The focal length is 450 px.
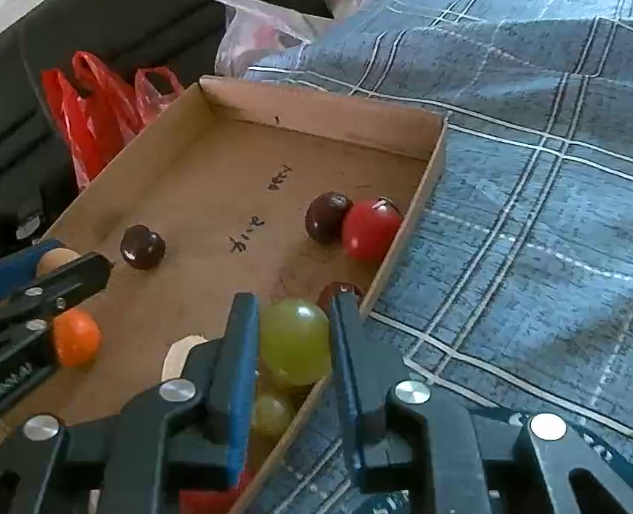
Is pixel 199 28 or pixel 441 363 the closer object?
pixel 441 363

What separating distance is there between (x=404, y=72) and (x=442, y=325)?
0.695 ft

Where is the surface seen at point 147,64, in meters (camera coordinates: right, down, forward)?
(-0.403, -0.452, 0.945)

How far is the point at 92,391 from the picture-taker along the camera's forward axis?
0.228 metres

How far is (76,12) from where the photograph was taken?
0.856 meters

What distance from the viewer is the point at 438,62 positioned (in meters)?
0.312

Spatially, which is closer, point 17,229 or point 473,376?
point 473,376

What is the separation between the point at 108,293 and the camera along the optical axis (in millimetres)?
266

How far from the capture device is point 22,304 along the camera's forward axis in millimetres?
141

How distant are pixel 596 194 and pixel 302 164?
187mm

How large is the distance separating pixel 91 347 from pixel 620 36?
1.373 feet

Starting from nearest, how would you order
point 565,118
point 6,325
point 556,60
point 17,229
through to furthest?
point 6,325 < point 565,118 < point 556,60 < point 17,229

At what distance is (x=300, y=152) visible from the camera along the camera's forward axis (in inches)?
11.79

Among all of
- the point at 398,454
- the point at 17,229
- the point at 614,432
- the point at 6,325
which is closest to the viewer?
the point at 398,454

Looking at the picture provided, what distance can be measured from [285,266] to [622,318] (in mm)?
179

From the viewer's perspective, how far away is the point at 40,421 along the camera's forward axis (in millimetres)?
69

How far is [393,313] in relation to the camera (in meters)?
0.222

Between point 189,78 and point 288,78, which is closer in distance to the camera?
point 288,78

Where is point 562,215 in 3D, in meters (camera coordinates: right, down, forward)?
(0.134, -0.019, 0.218)

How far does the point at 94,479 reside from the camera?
0.068 m

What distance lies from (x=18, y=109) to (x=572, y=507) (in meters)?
1.205

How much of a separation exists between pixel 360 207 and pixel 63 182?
97.6 cm

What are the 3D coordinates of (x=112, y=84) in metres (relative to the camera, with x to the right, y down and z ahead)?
(-0.452, -0.374, 0.867)
